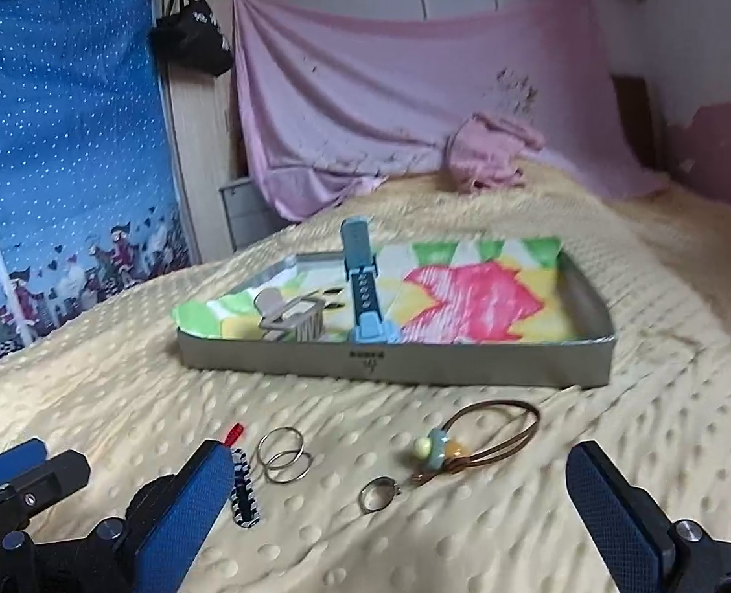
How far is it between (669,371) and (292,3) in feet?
7.124

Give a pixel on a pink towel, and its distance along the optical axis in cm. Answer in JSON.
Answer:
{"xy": [491, 150], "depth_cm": 121.8}

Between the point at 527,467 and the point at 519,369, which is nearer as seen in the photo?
the point at 527,467

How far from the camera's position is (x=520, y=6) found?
1.377m

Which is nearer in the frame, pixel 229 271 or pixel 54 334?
pixel 54 334

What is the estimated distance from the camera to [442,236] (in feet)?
2.204

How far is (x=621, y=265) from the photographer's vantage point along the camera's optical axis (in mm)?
415

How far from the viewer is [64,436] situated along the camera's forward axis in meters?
0.237

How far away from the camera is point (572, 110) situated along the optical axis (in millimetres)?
1431

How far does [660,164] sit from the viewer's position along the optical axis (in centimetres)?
136.0

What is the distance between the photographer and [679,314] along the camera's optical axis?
0.947 feet

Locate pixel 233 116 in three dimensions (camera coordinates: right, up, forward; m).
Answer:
(-0.607, 0.825, 1.614)

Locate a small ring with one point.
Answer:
(378, 496)

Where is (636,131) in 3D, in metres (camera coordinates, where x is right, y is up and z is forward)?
(1.175, 0.774, 1.362)

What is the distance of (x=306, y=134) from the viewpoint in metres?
1.542

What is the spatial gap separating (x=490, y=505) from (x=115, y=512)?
21.9 cm

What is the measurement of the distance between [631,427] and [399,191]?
3.971 ft

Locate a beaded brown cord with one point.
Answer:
(433,448)

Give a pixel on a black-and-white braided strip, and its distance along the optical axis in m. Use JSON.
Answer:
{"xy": [246, 496], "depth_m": 0.188}

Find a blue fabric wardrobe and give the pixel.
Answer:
(37,153)

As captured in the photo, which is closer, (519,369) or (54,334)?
(519,369)

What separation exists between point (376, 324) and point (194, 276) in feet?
1.399
